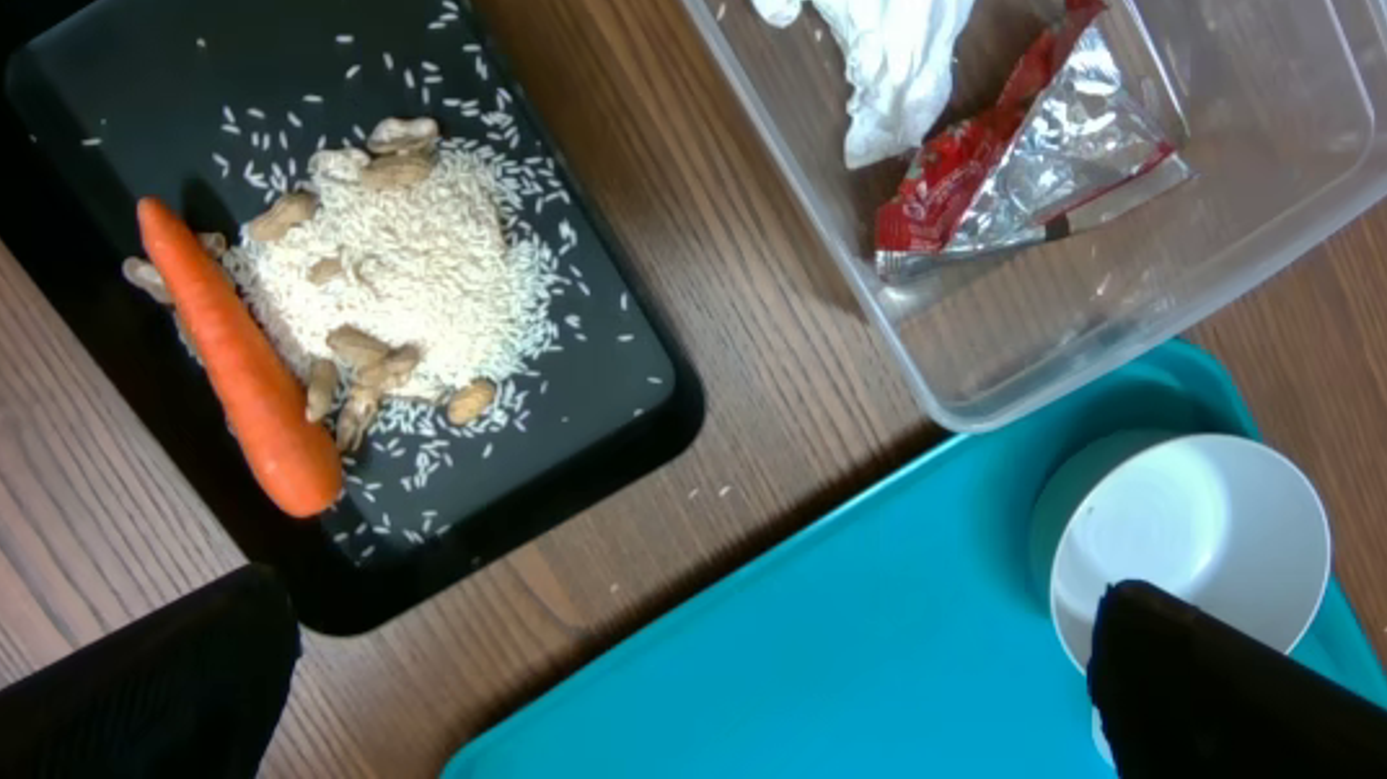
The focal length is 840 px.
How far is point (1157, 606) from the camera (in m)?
0.085
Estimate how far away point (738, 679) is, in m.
0.387
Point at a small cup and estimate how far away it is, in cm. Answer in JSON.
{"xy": [1178, 511], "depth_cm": 38.0}
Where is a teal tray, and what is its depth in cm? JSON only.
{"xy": [862, 661], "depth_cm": 39.0}
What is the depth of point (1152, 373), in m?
0.369
